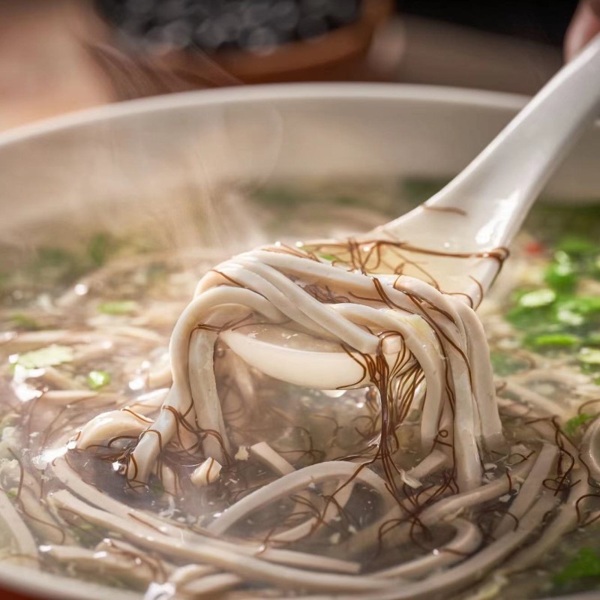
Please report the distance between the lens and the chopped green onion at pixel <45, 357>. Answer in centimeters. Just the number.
24.1
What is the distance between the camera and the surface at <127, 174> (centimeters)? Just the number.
28.7
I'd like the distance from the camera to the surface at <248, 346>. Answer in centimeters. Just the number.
20.6
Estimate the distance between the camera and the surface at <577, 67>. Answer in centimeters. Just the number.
25.0
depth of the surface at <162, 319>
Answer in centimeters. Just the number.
25.3
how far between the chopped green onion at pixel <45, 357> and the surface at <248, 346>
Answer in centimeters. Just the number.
5.2
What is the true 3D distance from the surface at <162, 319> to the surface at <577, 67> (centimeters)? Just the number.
9.3
